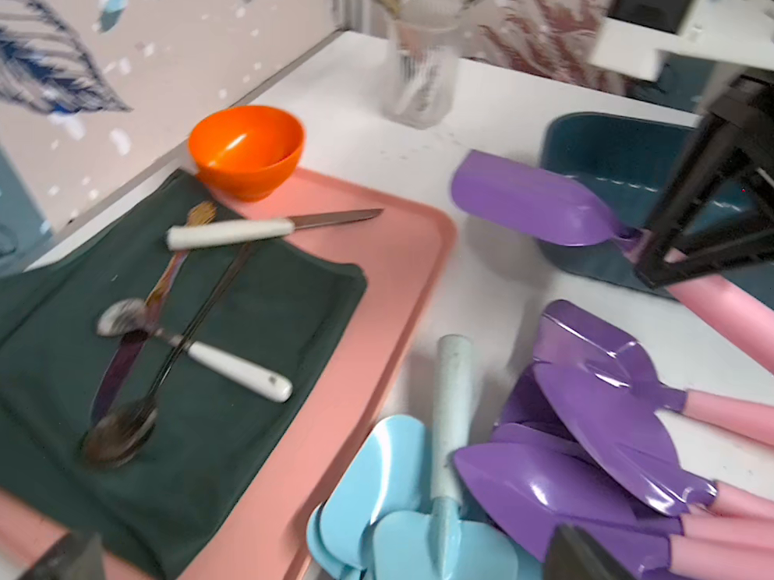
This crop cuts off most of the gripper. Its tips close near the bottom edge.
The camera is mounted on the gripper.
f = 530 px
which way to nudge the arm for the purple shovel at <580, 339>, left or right right
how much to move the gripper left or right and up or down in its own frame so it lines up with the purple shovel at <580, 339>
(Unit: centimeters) 18.6 cm right, then 13.7 cm down
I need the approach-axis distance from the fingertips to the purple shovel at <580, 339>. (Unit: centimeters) 25.1 cm
